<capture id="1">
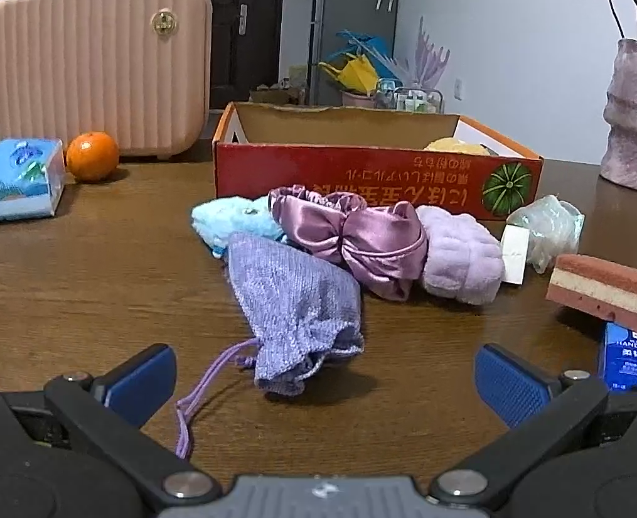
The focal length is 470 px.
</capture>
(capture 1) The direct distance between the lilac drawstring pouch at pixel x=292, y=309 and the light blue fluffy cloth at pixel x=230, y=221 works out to 4.6 in.
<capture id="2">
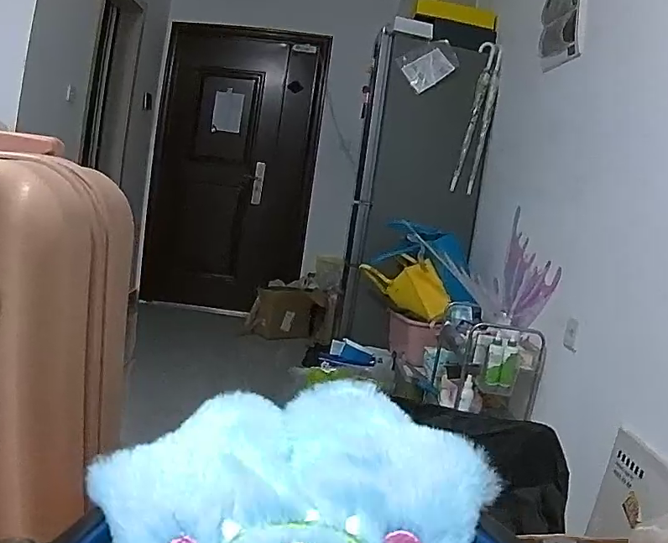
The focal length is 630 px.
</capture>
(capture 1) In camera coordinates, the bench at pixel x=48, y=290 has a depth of 11.5 in.
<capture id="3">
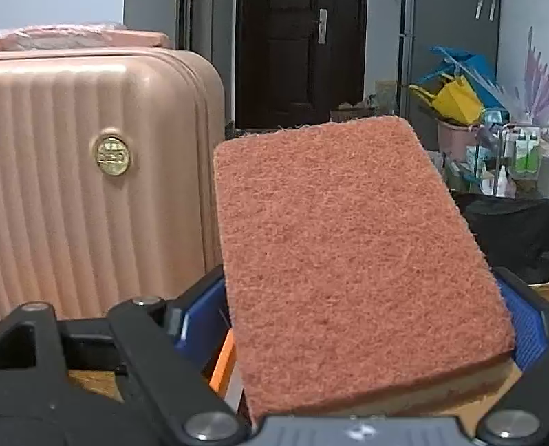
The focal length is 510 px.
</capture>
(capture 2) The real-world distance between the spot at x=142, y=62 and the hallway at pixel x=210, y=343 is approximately 73.5 in.
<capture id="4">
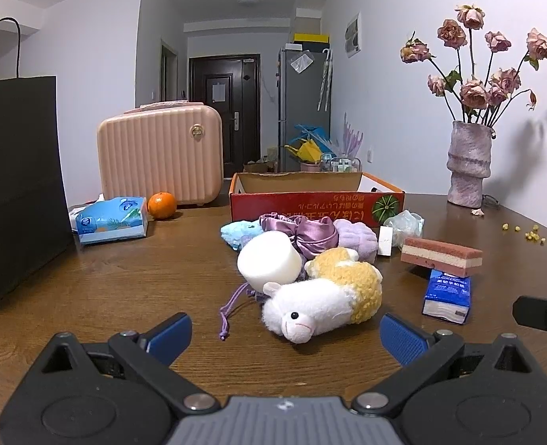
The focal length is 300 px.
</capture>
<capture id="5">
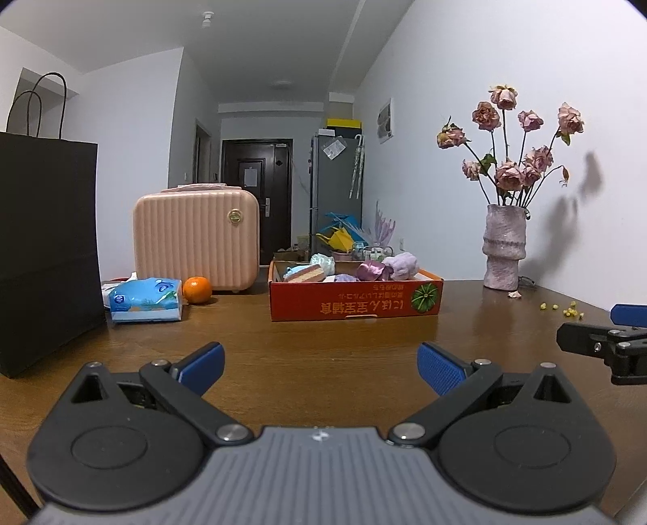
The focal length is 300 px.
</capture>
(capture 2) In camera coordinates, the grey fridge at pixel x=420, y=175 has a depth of 110.0 in.
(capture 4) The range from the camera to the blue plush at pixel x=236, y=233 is 16.8 in.
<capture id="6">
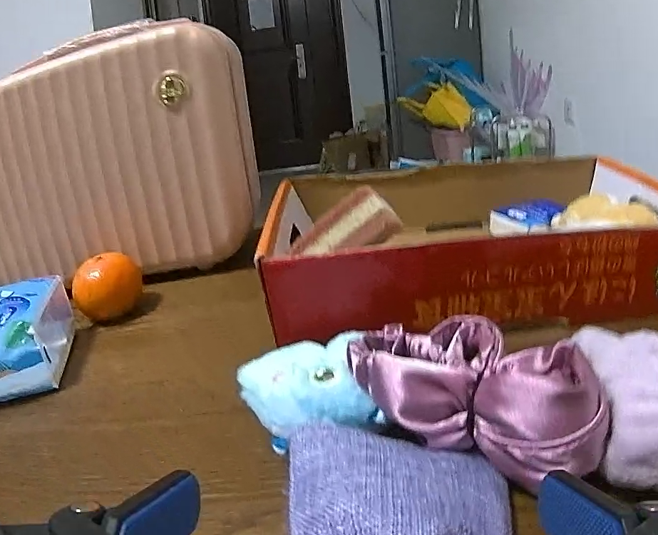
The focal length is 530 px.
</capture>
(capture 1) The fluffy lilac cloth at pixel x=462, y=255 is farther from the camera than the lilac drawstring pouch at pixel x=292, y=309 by 2.2 in.
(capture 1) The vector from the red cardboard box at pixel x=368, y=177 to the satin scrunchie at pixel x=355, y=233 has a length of 5.2 in.
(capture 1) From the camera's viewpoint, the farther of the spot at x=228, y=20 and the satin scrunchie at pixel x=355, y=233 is the spot at x=228, y=20.
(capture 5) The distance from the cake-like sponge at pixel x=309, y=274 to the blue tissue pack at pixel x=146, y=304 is 11.8 in.
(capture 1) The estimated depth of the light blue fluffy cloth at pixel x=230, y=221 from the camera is 12.9 in.
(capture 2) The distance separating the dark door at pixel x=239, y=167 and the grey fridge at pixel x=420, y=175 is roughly 78.6 in.
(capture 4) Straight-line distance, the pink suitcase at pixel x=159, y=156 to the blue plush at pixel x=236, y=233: 13.0 in.
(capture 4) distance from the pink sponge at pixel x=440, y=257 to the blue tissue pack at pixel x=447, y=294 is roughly 2.5 in
